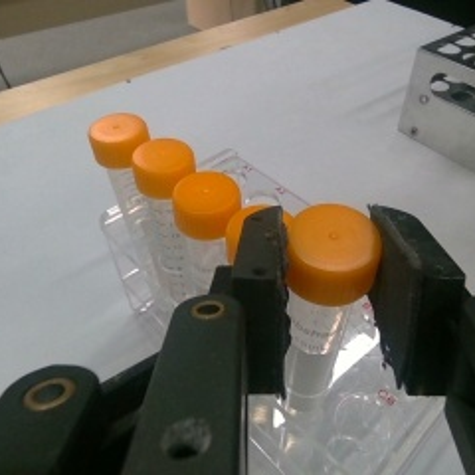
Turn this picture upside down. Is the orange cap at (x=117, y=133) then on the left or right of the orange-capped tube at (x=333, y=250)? right
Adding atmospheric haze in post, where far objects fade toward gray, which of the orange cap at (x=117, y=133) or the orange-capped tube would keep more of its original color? the orange-capped tube
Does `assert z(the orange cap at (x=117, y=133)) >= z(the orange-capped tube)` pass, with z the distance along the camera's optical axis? yes
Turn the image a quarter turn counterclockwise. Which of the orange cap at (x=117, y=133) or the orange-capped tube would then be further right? the orange-capped tube
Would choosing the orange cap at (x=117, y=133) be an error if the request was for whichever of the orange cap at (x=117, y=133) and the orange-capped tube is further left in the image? no
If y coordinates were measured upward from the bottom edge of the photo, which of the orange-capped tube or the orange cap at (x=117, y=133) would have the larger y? the orange cap
